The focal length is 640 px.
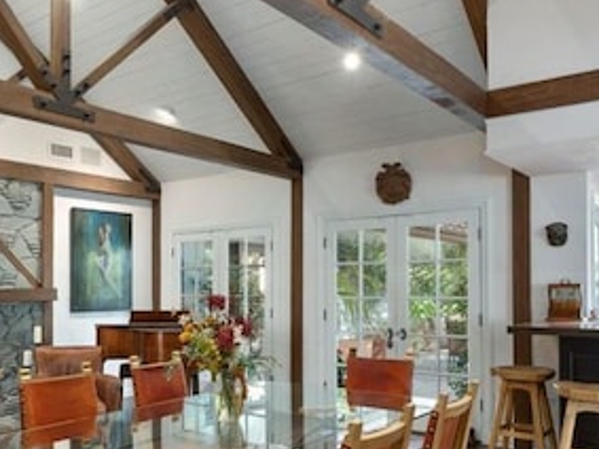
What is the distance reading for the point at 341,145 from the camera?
6851 mm

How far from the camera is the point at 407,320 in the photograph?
6.39m

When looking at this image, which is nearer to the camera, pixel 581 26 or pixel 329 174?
pixel 581 26

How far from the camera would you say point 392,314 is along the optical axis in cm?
647

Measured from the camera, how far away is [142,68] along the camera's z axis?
6683 millimetres

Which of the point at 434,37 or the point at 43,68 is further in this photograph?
the point at 434,37

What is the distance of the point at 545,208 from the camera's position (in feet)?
19.1

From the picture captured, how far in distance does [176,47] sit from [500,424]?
444cm

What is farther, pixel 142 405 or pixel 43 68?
pixel 43 68

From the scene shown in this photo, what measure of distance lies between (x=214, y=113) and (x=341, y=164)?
1448 mm

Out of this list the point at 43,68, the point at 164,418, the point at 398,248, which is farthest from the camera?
the point at 398,248

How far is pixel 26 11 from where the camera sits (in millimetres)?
6283

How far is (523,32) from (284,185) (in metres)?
3.13

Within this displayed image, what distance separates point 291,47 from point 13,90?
8.47 ft

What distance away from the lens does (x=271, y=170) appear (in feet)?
22.4

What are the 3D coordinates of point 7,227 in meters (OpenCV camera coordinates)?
(-3.11, 0.03, 6.38)

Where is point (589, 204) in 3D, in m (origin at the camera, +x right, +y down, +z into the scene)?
(2.27, -0.14, 5.69)

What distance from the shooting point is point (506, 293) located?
19.4 ft

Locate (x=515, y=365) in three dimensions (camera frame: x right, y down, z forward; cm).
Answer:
(175, 119, 570)

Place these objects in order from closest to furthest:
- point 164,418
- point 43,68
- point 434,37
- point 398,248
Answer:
point 164,418 < point 43,68 < point 434,37 < point 398,248

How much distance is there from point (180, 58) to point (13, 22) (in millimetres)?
1780

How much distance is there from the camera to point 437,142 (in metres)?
6.38

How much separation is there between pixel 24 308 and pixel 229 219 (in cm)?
261
